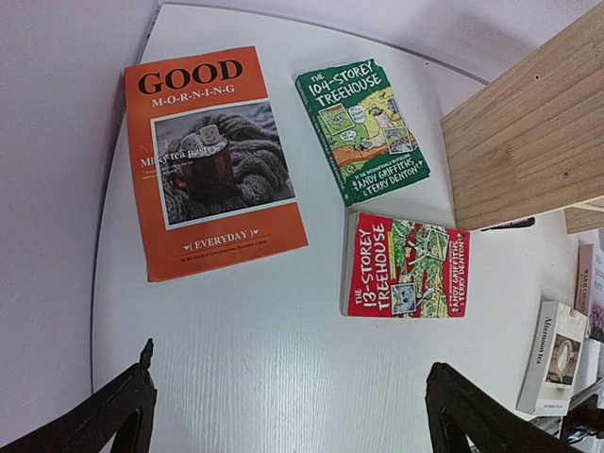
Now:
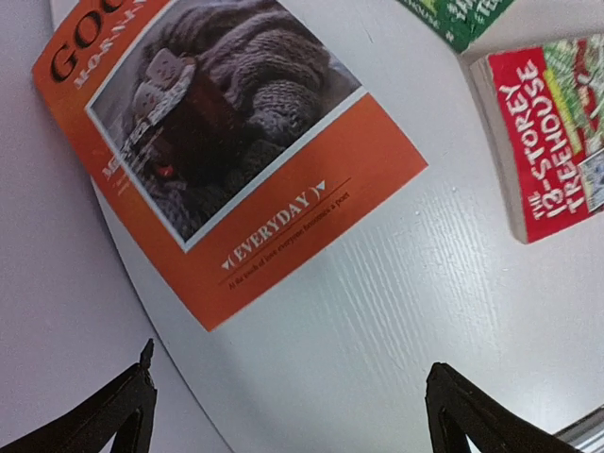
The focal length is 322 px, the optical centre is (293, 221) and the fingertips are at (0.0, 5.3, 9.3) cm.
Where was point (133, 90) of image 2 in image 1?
[187, 133]
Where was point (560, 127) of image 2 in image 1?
[386, 262]
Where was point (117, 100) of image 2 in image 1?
[173, 130]
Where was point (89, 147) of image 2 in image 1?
[139, 142]
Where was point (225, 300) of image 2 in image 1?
[173, 266]
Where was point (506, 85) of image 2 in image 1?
[363, 229]
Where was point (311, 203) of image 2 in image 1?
[246, 237]
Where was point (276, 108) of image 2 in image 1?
[253, 187]
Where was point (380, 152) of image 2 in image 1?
[289, 229]
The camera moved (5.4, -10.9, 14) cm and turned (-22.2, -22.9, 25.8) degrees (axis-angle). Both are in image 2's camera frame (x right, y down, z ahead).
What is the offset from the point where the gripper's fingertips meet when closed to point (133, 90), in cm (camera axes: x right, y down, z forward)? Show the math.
In image 1: (187, 133)
Lens distortion: too large to triangulate
Depth by eye ≈ 18.4 cm
Right of the camera ≈ -10.7 cm
Down from the camera ≈ -8.7 cm
Offset = (right, down, depth) − fingertips = (-10.7, -8.7, 18.4) − (0.0, 5.3, 9.3) = (-10.7, -14.0, 9.1) cm
Between the fingers? no
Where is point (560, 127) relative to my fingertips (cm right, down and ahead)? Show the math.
In image 1: (386, 262)
Lens distortion: too large to triangulate
Depth by eye ≈ 16.1 cm
Right of the camera ≈ 18.3 cm
Down from the camera ≈ -6.4 cm
Offset = (right, down, depth) − fingertips = (18.3, -6.4, 16.1) − (0.0, 5.3, 9.3) = (18.3, -11.7, 6.8) cm
Between the fingers? no
